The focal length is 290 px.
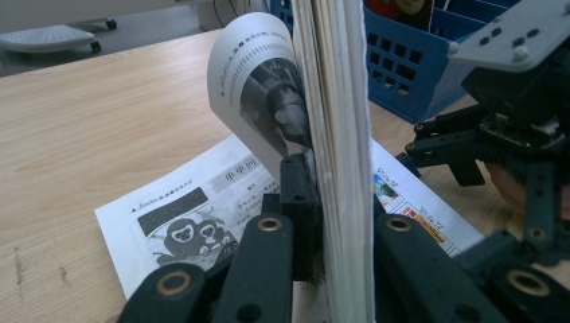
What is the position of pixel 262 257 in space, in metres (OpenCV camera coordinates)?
(-0.005, 0.020, 0.060)

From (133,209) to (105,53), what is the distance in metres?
1.732

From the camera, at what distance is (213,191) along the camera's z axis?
0.211 meters

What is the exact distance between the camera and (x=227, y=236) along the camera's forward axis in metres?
0.188

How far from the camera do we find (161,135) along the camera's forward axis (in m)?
0.278

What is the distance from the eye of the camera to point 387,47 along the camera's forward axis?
0.303 m

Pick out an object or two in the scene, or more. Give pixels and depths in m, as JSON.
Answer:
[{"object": "cartoon drawing", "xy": [187, 202], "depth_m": 0.205}]

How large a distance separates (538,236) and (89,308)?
238 mm

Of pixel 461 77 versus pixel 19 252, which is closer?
pixel 19 252

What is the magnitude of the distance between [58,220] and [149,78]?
20.4 cm

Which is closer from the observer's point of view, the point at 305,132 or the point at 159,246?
the point at 305,132

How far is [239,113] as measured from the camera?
0.474 ft

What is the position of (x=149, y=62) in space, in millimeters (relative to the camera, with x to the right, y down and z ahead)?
(-179, -131, 382)

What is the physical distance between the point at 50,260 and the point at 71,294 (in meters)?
0.031

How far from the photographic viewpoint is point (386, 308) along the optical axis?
0.211 ft

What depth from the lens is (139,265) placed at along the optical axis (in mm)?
171

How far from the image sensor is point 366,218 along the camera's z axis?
0.068 meters
